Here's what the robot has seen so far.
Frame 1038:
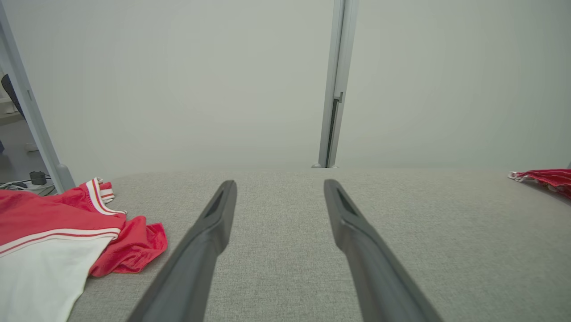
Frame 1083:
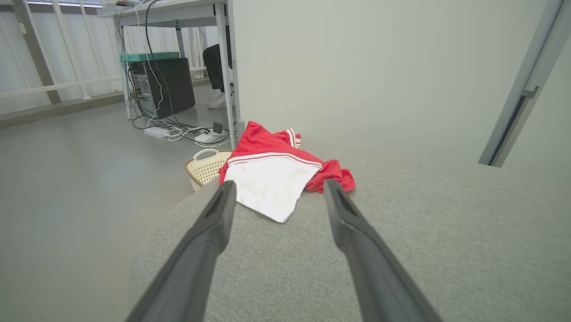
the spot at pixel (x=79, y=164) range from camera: 114 cm
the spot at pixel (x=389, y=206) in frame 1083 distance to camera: 30 cm
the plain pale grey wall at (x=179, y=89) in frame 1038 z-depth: 69 cm
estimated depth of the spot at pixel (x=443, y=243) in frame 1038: 28 cm
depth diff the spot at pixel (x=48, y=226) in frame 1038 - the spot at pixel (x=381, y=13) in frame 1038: -39 cm
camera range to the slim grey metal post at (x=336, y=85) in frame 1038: 72 cm
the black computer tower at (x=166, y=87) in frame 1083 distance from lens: 168 cm
